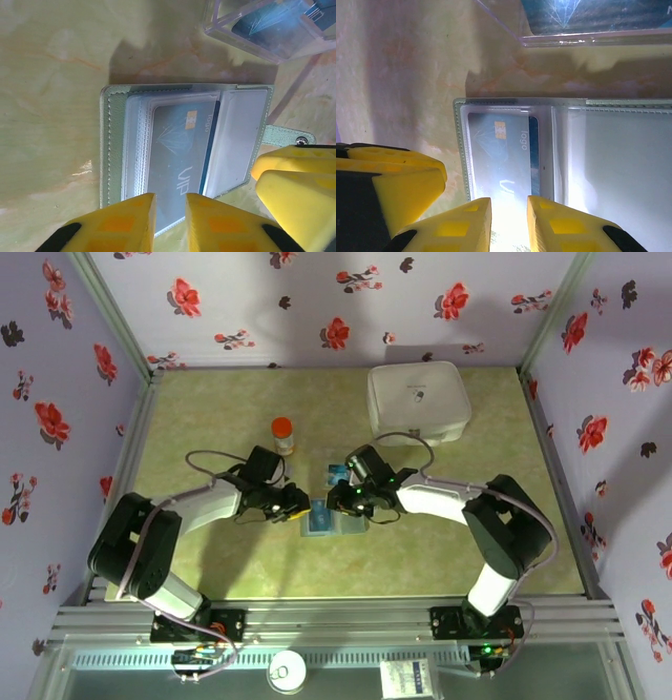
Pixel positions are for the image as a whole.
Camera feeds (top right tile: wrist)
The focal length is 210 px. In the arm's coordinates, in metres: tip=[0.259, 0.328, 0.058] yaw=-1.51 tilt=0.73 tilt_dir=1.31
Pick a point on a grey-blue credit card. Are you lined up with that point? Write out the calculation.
Grey-blue credit card: at (501, 153)
Where the gripper would land if lowered straight down: (546, 178)
Offset right in the picture: about -0.030 m
Offset up in the picture: about 0.010 m
Picture right, in the arm's axes = (cos(yaw), sin(yaw)) = (cos(-1.51), sin(-1.51)) = (0.061, -0.998)
Picture up, in the arm's axes = (-sin(yaw), cos(yaw)) = (0.998, 0.061)
Move = offset right * picture right + offset up * picture up = -0.030 * (0.061, -0.998) + 0.010 * (0.998, 0.061) = (0.008, 0.031) m
New position = tip + move = (0.259, 0.328) + (0.008, 0.031) = (0.267, 0.359) m
Length of the move = sqrt(0.008^2 + 0.031^2) = 0.032 m
Lined up (within 0.02 m)? 0.032 >= 0.02, so no
